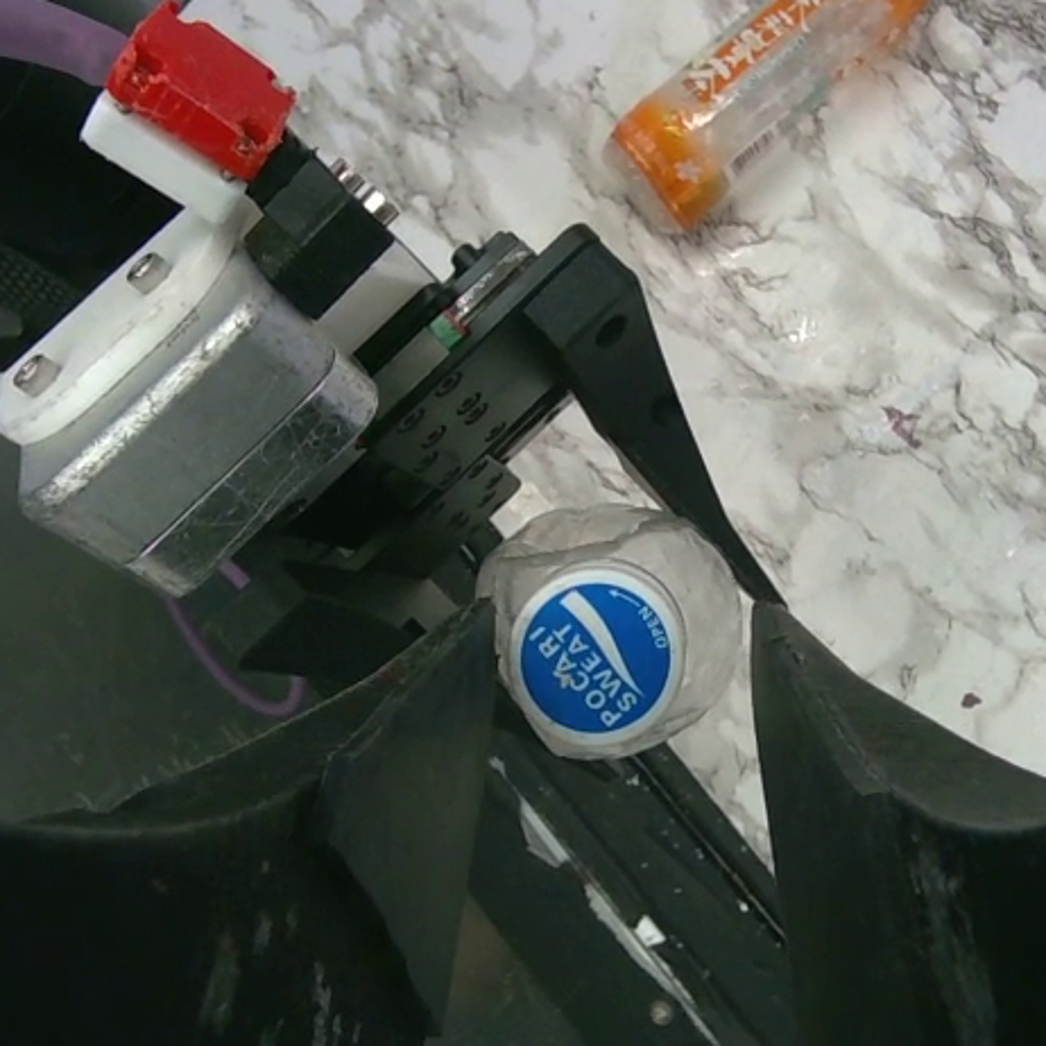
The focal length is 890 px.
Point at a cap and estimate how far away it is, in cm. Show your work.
Pixel: (594, 655)
Edge pixels: (528, 716), (670, 597)
Apparent span = sqrt((670 - 528)**2 + (716 - 597)**2) = 185 px
Physical span ~ 3.1 cm
Distance from the camera = focal length * physical span / apparent span = 890 * 3.1 / 185 = 14.9 cm
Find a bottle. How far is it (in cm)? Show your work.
Pixel: (680, 150)
Edge pixels: (731, 27), (809, 112)
Apparent span = sqrt((809 - 731)**2 + (112 - 27)**2) = 115 px
Physical span ~ 5.7 cm
Distance from the camera = focal length * physical span / apparent span = 890 * 5.7 / 115 = 44.1 cm
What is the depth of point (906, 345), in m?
0.473
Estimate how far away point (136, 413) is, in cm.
10.7
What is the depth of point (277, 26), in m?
0.572
